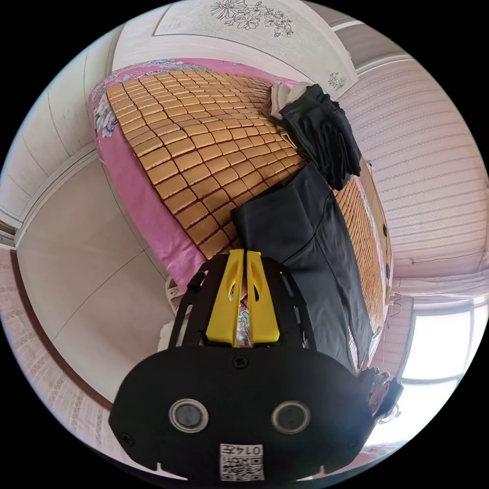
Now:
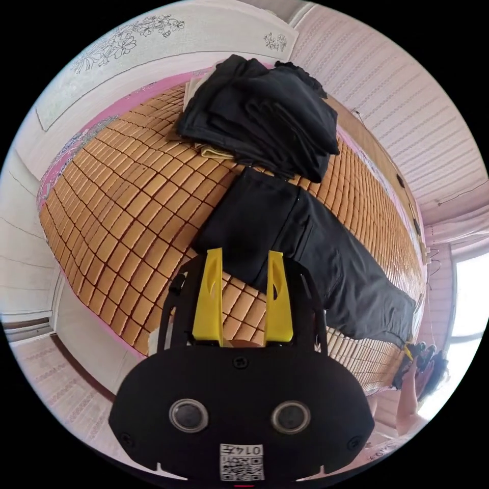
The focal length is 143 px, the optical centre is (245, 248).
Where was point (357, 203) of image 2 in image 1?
[353, 220]
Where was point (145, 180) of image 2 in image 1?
[245, 124]
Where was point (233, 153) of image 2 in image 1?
[298, 145]
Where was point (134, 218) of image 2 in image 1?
[232, 138]
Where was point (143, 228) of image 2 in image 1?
[238, 148]
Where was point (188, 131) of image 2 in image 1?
[288, 117]
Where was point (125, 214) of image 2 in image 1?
[227, 131]
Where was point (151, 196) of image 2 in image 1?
[247, 135]
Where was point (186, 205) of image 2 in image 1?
[269, 155]
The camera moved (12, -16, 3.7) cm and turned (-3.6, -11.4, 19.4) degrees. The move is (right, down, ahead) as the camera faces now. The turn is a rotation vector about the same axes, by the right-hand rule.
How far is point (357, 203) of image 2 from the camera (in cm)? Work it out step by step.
Same point in image 1: (353, 220)
Lens distortion: too large to triangulate
Depth by eye ≈ 33.7 cm
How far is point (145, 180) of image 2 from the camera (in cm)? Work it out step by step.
Same point in image 1: (245, 124)
Lens distortion: too large to triangulate
Depth by eye ≈ 18.8 cm
